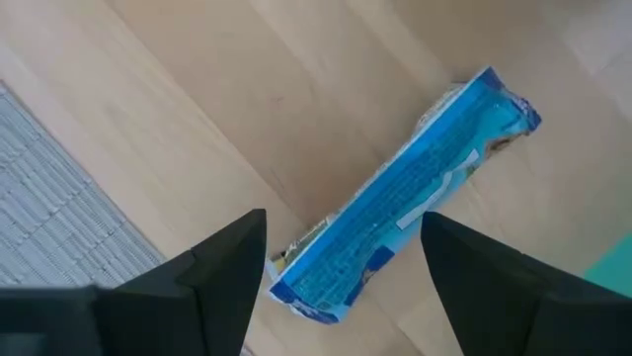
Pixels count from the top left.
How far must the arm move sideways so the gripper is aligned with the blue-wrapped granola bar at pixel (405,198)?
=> 21 millimetres to the right
